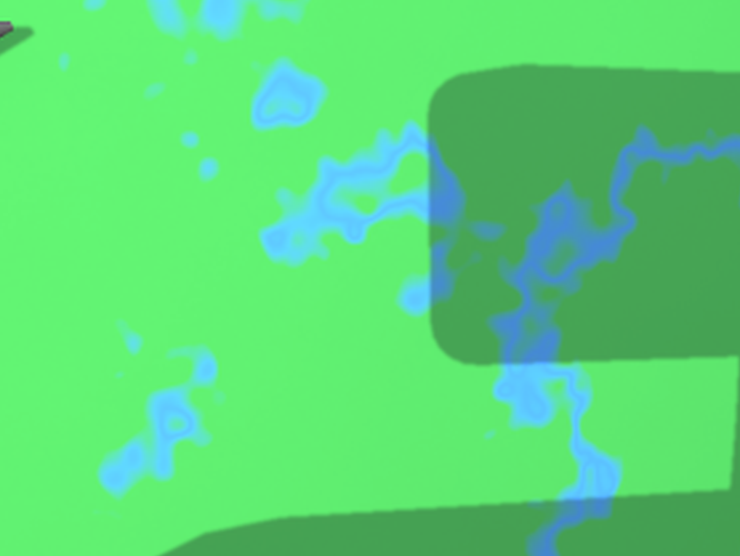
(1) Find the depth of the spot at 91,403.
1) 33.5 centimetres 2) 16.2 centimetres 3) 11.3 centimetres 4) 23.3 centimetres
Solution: 2
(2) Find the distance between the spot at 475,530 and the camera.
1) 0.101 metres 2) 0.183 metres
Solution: 2
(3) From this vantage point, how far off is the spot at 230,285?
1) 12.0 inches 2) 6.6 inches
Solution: 2
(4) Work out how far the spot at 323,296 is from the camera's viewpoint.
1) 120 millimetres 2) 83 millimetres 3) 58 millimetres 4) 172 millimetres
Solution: 4
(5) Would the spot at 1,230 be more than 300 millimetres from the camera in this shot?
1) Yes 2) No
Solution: 2
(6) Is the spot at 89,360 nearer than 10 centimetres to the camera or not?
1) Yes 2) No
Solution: 2
